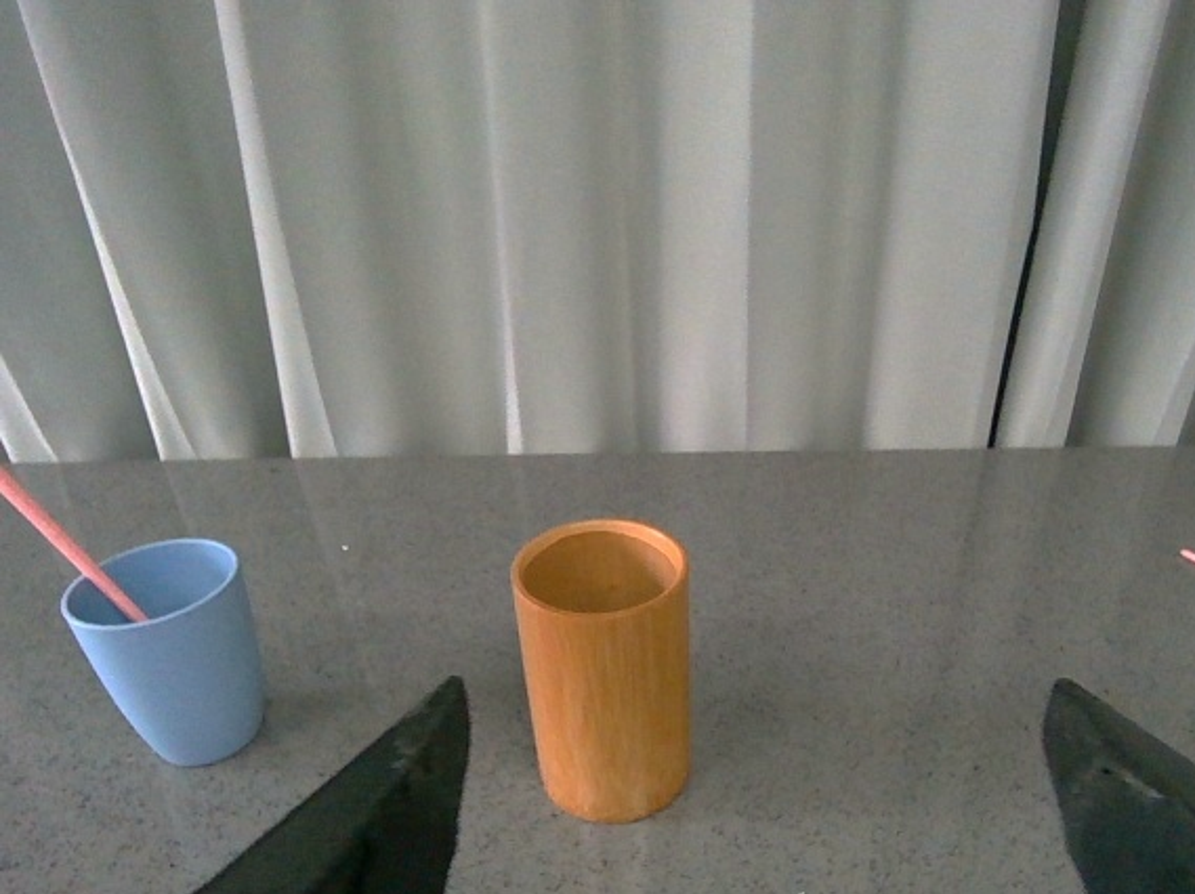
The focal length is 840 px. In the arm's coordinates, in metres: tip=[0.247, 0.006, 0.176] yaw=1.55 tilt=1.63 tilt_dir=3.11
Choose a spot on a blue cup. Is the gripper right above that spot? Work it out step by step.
Blue cup: pixel (171, 653)
Spot straight below the gripper: below the picture
Gap right in the picture: about -0.247 m
Gap up in the picture: about 0.240 m
Picture right, in the arm's axes = (cos(yaw), sin(yaw)) = (cos(1.55), sin(1.55)) = (0.021, 1.000)
Picture up, in the arm's axes = (-sin(yaw), cos(yaw)) = (-1.000, 0.021)
Move = gap right * picture right + gap up * picture up = -0.247 * (0.021, 1.000) + 0.240 * (-1.000, 0.021) = (-0.245, -0.242) m
Target = tip + move = (0.247, 0.006) + (-0.245, -0.242) = (0.002, -0.236) m
Length of the move = sqrt((-0.245)^2 + (-0.242)^2) = 0.344 m
Lined up (within 0.02 m)? 0.344 >= 0.02, so no
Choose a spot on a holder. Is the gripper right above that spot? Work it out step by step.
Holder: pixel (603, 683)
Spot straight below the gripper: below the picture
Gap right in the picture: about -0.040 m
Gap up in the picture: about 0.209 m
Picture right, in the arm's axes = (cos(yaw), sin(yaw)) = (cos(1.55), sin(1.55)) = (0.021, 1.000)
Picture up, in the arm's axes = (-sin(yaw), cos(yaw)) = (-1.000, 0.021)
Move = gap right * picture right + gap up * picture up = -0.040 * (0.021, 1.000) + 0.209 * (-1.000, 0.021) = (-0.210, -0.036) m
Target = tip + move = (0.247, 0.006) + (-0.210, -0.036) = (0.037, -0.030) m
Length of the move = sqrt((-0.210)^2 + (-0.036)^2) = 0.213 m
Lined up (within 0.02 m)? 0.213 >= 0.02, so no
